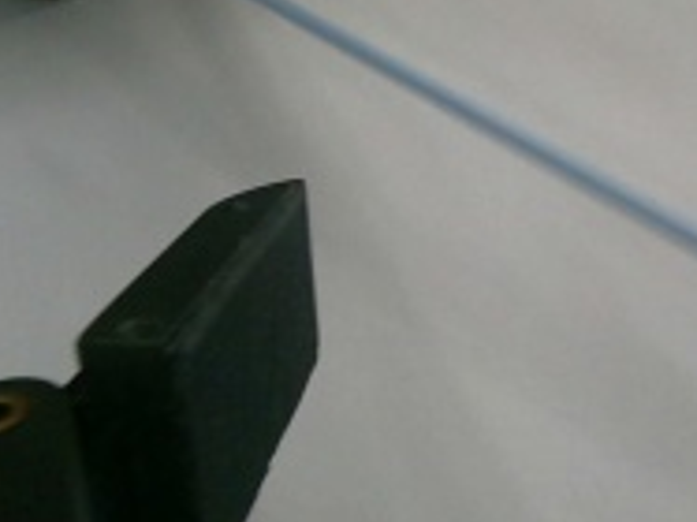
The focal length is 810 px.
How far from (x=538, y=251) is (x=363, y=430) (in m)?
0.08

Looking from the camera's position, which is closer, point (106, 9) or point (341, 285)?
point (341, 285)

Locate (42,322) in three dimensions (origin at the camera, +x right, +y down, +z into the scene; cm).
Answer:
(-9.9, 1.9, 29.9)

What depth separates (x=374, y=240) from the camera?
285mm

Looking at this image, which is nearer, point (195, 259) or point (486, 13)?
point (195, 259)

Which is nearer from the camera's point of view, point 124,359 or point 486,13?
point 124,359

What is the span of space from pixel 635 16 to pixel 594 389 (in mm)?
158

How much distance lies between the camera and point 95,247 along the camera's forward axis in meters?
0.31

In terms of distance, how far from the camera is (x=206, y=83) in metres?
0.34

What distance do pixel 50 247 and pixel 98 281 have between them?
0.03 meters

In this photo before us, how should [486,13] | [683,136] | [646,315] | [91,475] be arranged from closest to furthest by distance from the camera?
[91,475] → [646,315] → [683,136] → [486,13]

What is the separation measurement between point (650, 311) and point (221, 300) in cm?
20.2

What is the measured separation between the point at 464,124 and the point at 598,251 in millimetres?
73

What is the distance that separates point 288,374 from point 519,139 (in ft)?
0.71

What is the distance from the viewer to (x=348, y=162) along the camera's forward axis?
0.996 ft

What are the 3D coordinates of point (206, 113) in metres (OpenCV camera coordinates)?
(-0.053, -0.058, 0.329)

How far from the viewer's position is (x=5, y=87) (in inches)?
14.04

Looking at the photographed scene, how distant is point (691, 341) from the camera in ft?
0.79

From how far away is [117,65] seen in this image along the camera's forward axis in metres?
0.35

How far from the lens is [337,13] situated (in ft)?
1.12

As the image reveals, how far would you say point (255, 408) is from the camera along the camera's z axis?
0.281 feet

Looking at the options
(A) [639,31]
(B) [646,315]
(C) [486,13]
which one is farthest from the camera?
(C) [486,13]

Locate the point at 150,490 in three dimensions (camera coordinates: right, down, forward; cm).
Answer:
(-1.6, 1.9, 7.6)
